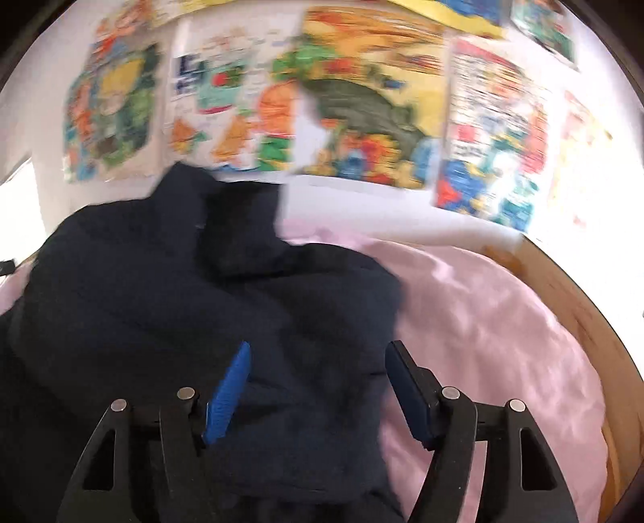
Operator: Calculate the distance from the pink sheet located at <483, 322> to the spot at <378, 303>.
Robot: 12.4 centimeters
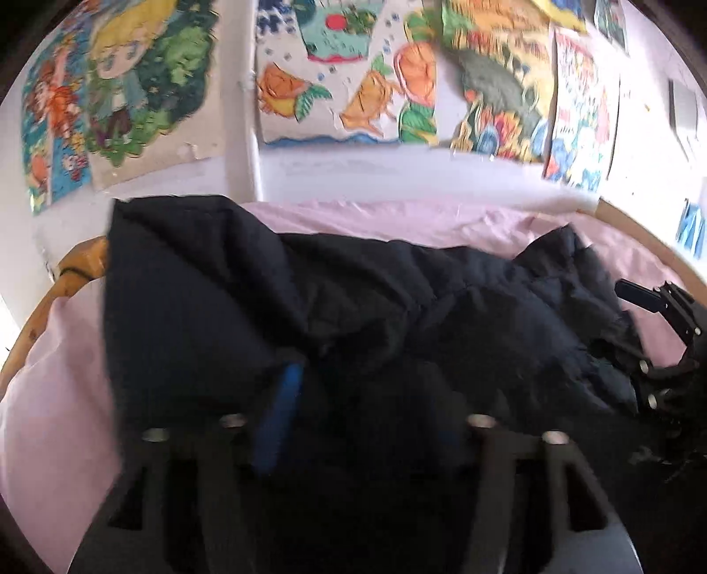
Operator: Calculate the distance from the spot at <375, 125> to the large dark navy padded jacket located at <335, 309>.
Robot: 31.0 centimeters
